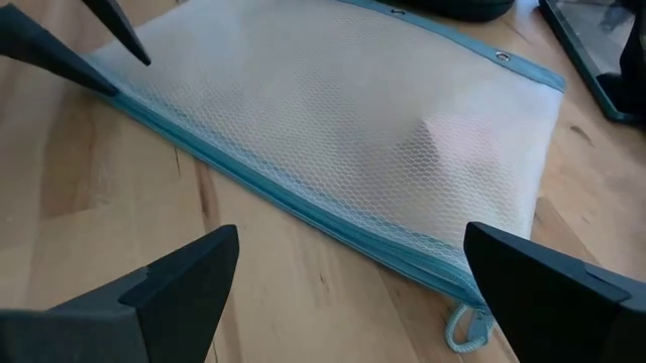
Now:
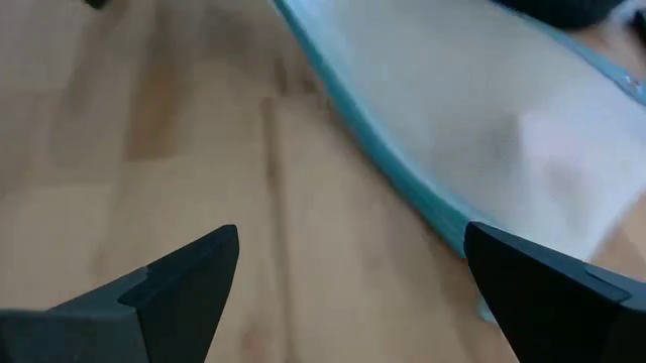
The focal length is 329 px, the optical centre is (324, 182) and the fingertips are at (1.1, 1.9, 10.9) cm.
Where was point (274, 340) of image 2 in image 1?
out of view
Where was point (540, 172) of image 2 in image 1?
[462, 171]
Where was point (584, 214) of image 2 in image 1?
[512, 205]
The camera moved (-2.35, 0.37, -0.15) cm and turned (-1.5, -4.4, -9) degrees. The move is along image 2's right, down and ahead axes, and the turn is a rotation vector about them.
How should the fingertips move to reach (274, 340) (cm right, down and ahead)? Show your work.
In image 1: out of view, so can't triangulate
Depth by eye ≈ 15.9 cm
Right of the camera = (x - centre x) * depth / focal length = (274 - 324) * 15.9 / 329 = -2.4 cm
Down from the camera = (y - centre y) * depth / focal length = (340 - 182) * 15.9 / 329 = 7.6 cm
Offset = (right, down, depth) - fingertips = (-2.4, 7.6, 15.9) - (1.1, 1.9, 10.9) = (-3.5, 5.7, 5.0) cm
Would closing now pinch that exact spot? no
